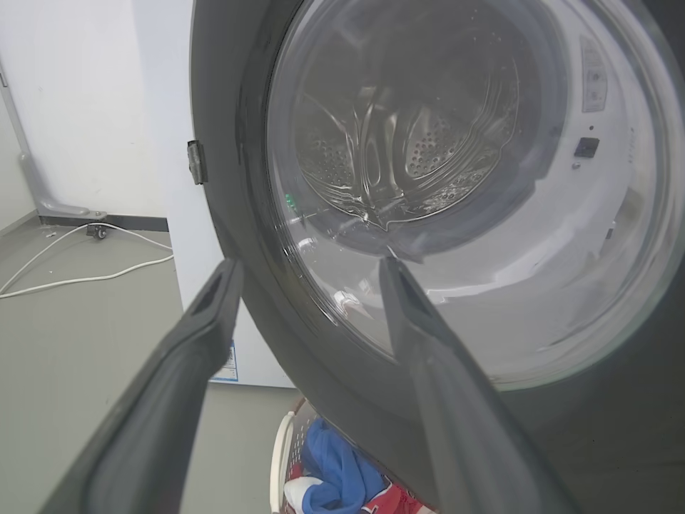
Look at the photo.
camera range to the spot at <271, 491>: 37.1 cm
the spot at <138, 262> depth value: 97.2 cm
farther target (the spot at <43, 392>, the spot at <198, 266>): the spot at <43, 392>
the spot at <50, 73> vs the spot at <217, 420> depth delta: 24.6 cm
